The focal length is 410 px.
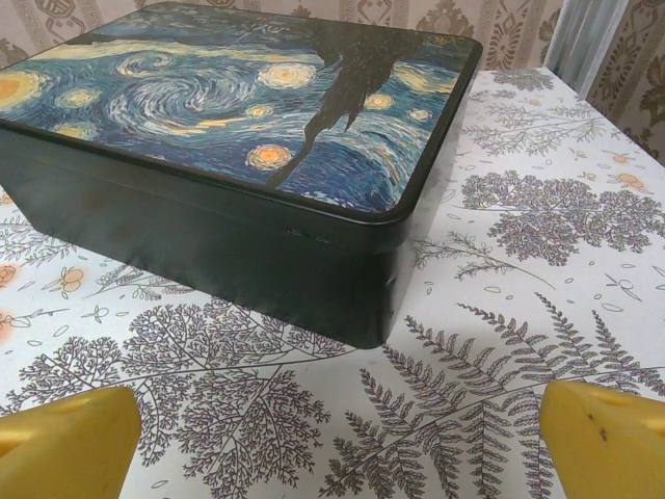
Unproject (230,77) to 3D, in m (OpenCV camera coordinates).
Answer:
(-0.054, -0.088, 0.208)

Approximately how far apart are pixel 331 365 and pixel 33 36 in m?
0.404

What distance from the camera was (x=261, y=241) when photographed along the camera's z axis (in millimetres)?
163

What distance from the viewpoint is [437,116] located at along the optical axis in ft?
0.583

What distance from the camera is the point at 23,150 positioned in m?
0.186

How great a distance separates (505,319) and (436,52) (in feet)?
0.494

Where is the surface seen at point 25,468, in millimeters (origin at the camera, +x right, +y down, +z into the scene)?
(-48, 34, 62)

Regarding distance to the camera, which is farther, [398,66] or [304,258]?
[398,66]

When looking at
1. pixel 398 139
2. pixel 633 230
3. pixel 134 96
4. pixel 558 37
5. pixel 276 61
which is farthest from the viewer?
pixel 558 37

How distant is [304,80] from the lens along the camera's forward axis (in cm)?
20.4

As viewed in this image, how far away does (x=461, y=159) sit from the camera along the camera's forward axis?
0.996ft

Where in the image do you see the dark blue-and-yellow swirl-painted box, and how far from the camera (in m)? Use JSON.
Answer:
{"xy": [249, 156], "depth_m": 0.159}

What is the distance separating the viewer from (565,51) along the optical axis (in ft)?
1.374

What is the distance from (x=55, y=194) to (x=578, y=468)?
243 millimetres

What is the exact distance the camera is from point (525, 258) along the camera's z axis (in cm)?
23.4

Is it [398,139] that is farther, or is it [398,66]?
[398,66]

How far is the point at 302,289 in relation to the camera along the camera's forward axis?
17.7 centimetres
